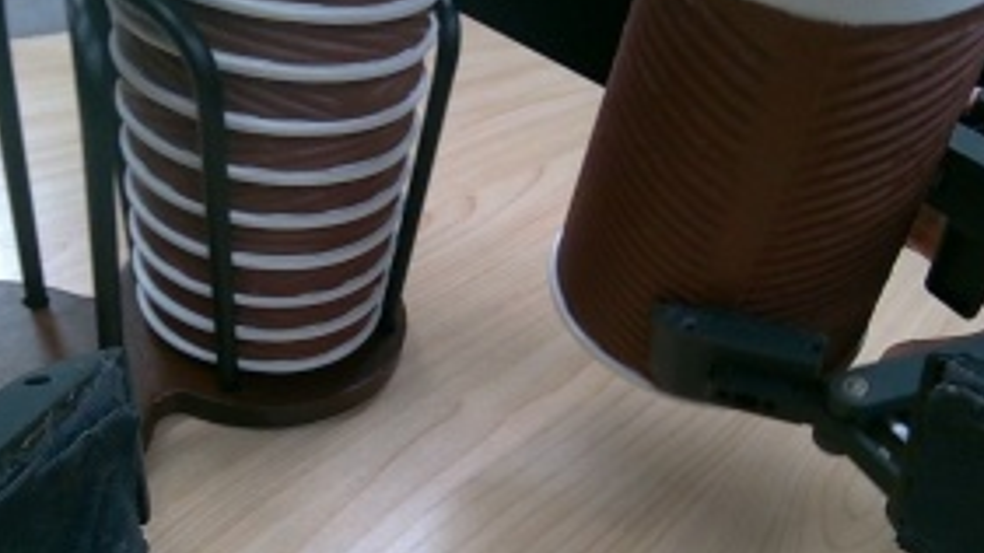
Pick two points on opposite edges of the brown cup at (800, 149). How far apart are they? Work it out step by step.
Physical size ~ 7.3 cm
Edges: (606, 89), (927, 188)
Size in pixels = sqrt((927 - 606)**2 + (188 - 89)**2) = 336 px
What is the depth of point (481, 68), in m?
0.534
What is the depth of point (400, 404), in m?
0.276
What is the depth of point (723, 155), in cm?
15.7
